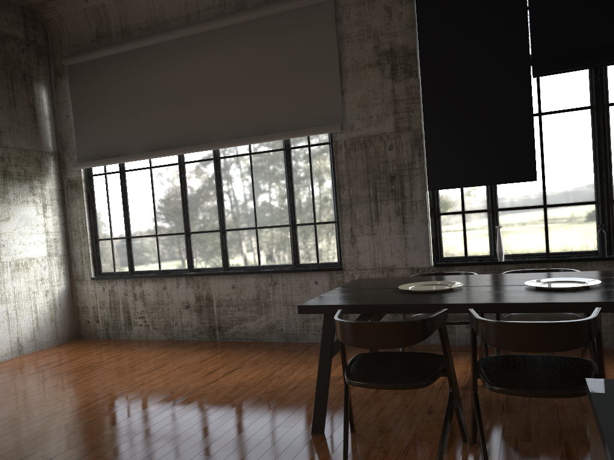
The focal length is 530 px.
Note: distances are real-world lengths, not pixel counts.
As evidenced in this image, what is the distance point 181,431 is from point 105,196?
17.1 ft

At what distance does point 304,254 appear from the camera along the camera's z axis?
284 inches

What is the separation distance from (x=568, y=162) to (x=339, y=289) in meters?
3.13

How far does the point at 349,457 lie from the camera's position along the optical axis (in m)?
3.65

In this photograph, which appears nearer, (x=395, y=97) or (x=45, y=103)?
(x=395, y=97)

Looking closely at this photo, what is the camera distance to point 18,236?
25.7 feet

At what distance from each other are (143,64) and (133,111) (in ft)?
2.31

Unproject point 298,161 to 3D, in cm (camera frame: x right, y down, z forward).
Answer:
(-11, -115, 714)

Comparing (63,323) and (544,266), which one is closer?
(544,266)

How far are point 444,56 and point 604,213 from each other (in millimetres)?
2531

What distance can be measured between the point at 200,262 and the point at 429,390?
418 cm

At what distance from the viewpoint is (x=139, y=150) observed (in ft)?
26.1

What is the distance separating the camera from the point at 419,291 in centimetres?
427

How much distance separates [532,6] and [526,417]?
4408mm

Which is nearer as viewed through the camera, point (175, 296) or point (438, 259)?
point (438, 259)

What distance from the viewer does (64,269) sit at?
857 centimetres

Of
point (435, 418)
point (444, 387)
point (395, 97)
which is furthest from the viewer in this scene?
point (395, 97)

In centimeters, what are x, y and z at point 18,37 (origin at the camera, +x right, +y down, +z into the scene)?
(-435, -316, 800)

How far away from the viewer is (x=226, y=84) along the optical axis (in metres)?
7.32

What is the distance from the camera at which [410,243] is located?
6545 millimetres

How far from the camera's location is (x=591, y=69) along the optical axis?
18.8 ft

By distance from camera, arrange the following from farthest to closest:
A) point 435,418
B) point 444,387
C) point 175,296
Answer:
point 175,296
point 444,387
point 435,418

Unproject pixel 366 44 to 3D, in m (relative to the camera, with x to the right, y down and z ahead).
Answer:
(0.74, -2.51, 6.57)
